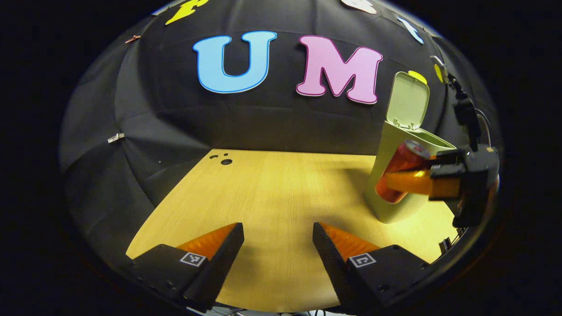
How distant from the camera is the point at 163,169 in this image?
607 mm

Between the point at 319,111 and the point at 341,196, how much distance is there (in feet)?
1.256

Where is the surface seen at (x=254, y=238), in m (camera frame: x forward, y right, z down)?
(0.311, -0.064, 0.224)

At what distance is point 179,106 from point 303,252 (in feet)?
2.478

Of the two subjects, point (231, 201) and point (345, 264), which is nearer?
point (345, 264)

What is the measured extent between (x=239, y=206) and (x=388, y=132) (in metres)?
0.485

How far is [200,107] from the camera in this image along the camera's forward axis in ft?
1.749

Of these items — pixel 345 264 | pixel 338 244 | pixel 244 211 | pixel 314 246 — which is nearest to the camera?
pixel 345 264

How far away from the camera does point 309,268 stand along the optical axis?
23.5 cm

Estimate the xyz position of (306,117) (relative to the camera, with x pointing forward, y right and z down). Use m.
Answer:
(0.592, 0.106, -0.190)

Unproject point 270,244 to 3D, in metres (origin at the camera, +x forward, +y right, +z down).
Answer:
(0.297, -0.024, 0.235)

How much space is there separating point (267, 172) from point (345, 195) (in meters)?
0.313

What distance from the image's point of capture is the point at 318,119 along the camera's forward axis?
1.957 ft

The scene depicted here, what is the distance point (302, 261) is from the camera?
0.254 m

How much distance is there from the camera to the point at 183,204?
0.380 metres

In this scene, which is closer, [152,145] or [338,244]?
[338,244]

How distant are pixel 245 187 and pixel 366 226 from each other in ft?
1.367

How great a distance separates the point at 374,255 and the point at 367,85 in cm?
65.2

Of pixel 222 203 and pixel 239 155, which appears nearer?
pixel 222 203

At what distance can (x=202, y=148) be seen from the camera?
2.291 feet

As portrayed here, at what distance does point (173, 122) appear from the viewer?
0.552 metres

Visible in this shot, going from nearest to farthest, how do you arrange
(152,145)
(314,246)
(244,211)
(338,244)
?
(338,244)
(314,246)
(244,211)
(152,145)

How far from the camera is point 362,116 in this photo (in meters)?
0.570
